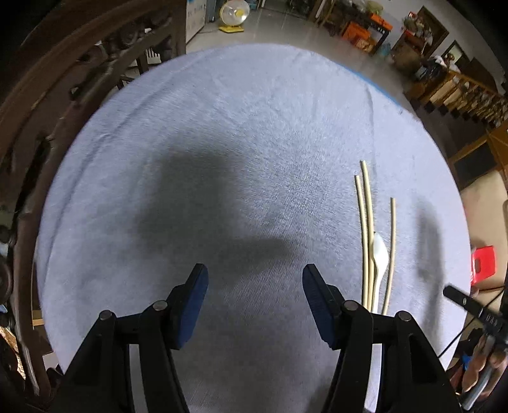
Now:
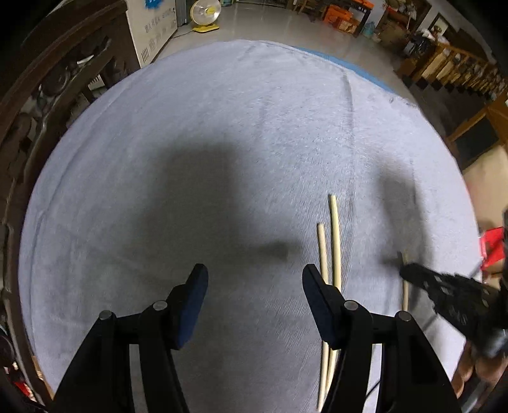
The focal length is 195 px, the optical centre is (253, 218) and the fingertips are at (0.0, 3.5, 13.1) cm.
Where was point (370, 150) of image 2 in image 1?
[382, 162]
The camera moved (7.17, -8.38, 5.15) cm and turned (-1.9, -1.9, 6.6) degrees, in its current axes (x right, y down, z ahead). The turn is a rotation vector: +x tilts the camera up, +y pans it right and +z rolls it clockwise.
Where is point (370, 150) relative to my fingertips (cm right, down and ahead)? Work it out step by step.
In image 1: (382, 162)
Lens distortion: too large to triangulate
Estimated depth: about 20.3 cm
Right of the camera: about 14.7 cm
Down from the camera: about -8.5 cm
Offset = (right, down, depth) - fingertips = (14.7, -8.5, 20.3) - (0.0, 3.5, 13.1) = (14.7, -12.0, 7.2) cm
If I closed now, would that point be between the fingertips? no
